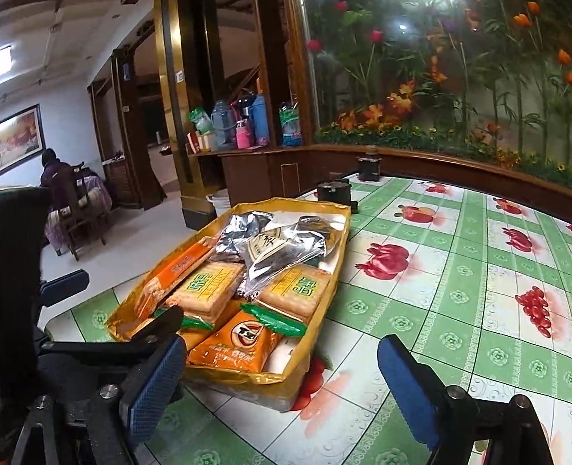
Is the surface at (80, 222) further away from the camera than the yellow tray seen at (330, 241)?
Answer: Yes
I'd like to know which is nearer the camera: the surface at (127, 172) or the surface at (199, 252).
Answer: surface at (199, 252)
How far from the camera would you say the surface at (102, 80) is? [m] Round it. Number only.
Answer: 3.2
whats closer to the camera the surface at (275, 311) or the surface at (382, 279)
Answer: surface at (275, 311)
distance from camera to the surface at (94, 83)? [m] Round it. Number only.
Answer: 3.2
